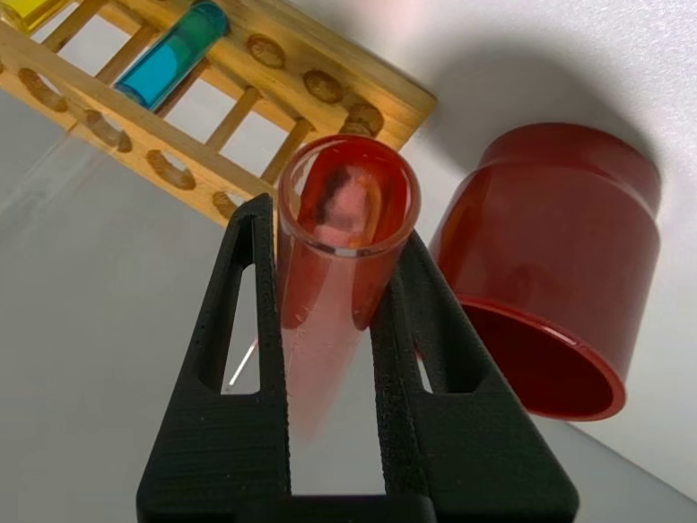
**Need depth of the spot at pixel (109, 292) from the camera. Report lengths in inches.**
15.1 in

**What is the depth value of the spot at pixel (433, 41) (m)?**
0.223 m

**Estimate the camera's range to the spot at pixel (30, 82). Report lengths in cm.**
20.8 cm

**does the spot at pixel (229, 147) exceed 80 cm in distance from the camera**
no

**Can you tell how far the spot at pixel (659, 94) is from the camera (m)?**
0.206 m

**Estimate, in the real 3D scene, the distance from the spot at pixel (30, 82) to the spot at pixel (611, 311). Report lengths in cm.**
22.4 cm

